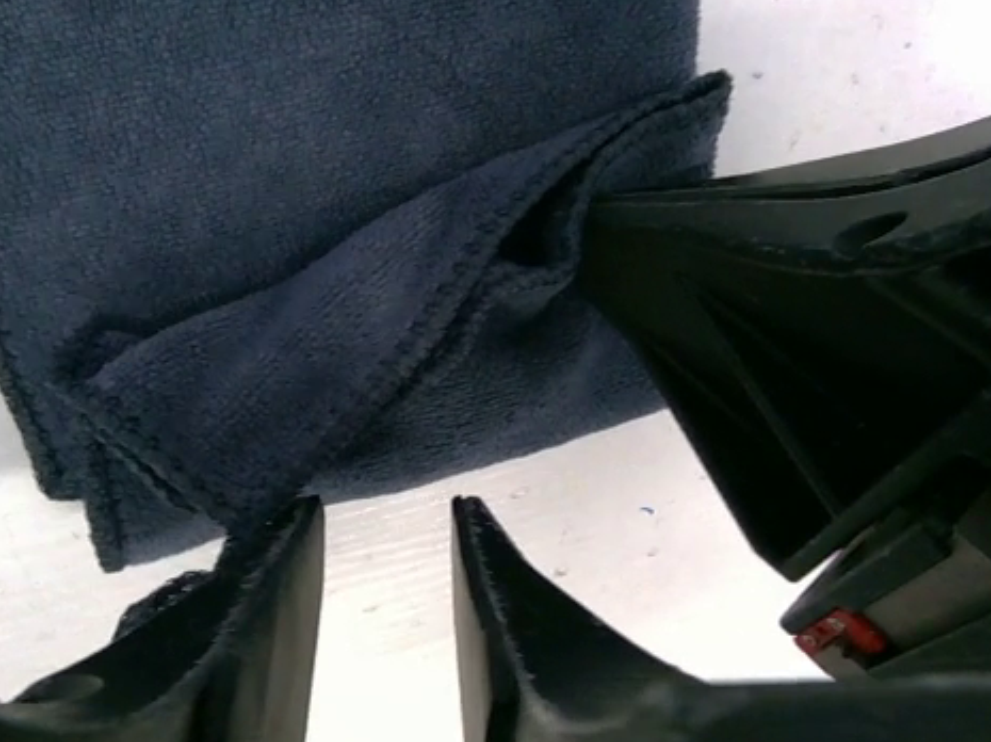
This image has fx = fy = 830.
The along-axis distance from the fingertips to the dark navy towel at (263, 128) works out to 1.9 inches.
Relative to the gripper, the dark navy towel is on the left.
